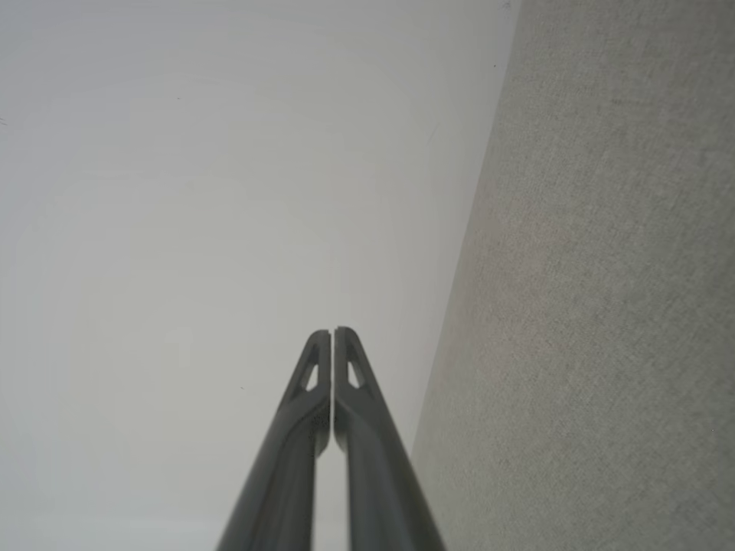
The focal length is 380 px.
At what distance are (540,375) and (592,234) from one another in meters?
0.096

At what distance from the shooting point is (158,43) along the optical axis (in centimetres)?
36.8

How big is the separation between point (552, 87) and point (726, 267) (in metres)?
0.159

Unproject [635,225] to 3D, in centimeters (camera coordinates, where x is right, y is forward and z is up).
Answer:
(12.0, 18.2, 2.3)

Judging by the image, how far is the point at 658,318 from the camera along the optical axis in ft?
0.555

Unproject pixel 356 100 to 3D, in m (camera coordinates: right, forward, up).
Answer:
(-0.013, 0.409, 0.189)

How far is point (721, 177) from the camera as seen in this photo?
14.3 centimetres

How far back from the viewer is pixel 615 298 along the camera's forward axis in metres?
0.193

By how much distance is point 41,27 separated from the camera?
34.9cm

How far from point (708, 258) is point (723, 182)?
0.089ft

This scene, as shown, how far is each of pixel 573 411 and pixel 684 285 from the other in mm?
96

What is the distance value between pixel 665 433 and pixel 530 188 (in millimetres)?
164

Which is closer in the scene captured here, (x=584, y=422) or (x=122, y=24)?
(x=584, y=422)

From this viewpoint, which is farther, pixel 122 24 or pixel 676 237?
pixel 122 24

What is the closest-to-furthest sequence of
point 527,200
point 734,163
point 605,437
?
point 734,163 → point 605,437 → point 527,200

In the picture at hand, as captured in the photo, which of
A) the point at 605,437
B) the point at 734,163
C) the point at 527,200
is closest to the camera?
the point at 734,163

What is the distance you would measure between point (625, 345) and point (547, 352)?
62 millimetres

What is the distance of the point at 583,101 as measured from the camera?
8.62 inches

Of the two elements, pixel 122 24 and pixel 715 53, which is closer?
pixel 715 53

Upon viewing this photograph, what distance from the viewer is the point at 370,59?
399 millimetres

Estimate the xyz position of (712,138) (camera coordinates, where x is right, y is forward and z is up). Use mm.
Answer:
(125, 146, 50)

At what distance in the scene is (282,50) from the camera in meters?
0.389

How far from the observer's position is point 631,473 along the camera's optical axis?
0.182 meters
